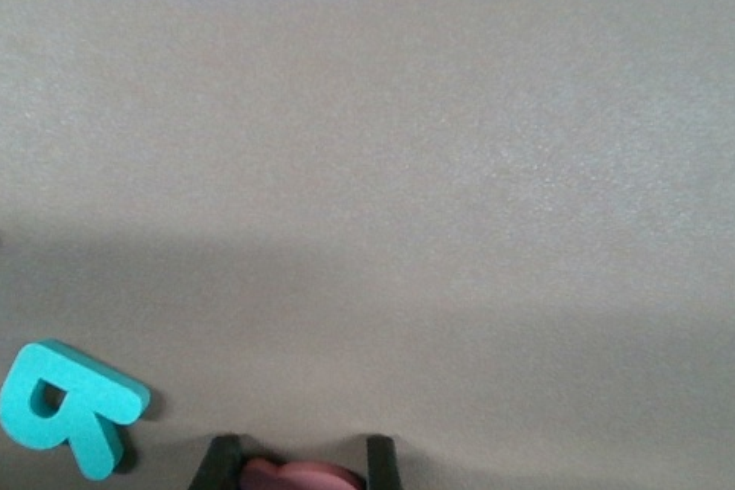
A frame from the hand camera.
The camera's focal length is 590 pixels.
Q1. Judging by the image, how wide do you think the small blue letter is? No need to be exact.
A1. The physical width of the small blue letter comes out to 30mm.

